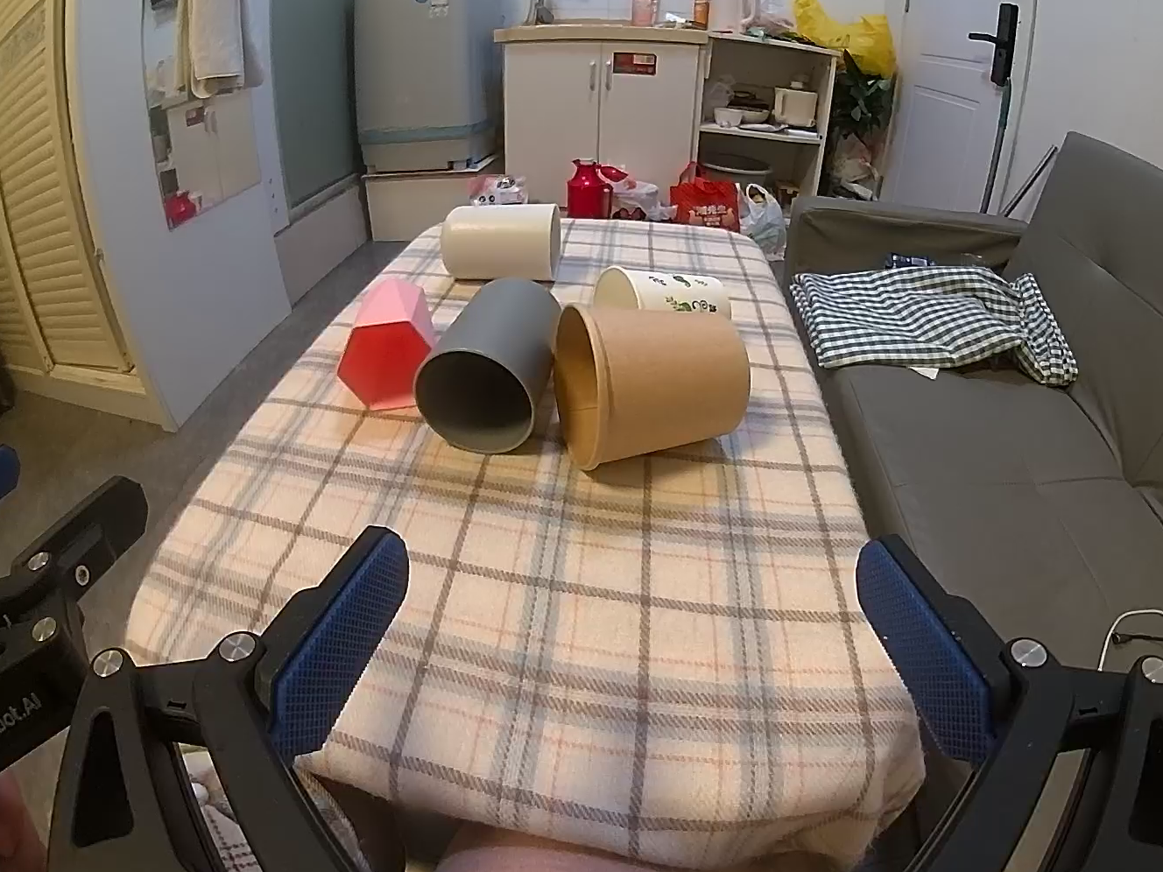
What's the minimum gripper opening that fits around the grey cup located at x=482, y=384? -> 6.4cm, roughly.
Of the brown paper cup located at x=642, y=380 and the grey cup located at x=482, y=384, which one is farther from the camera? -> The grey cup is deeper.
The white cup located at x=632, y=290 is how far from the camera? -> The depth is 34.0cm.
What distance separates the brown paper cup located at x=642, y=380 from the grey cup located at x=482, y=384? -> I get 12.7cm.
